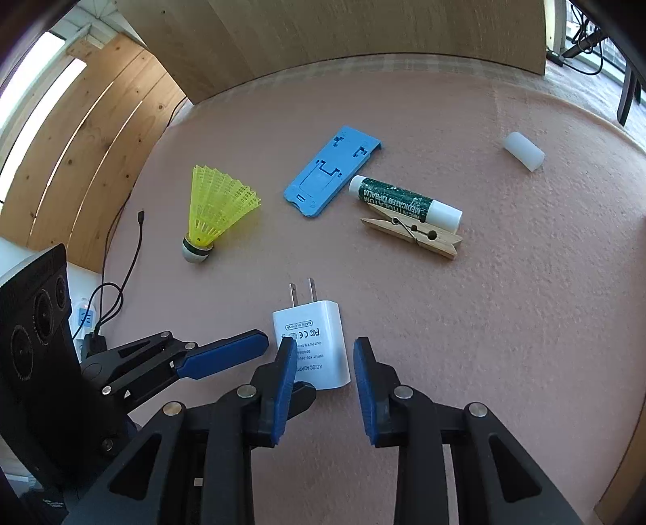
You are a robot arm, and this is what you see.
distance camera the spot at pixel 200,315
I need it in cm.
Around 19.5 cm
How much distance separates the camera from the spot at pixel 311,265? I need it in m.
Around 0.163 m
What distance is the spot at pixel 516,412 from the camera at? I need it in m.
Around 0.093 m
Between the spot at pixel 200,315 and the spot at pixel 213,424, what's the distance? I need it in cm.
Around 15.4 cm
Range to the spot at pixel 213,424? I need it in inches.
Around 2.4 in
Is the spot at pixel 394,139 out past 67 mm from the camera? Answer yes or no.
Yes
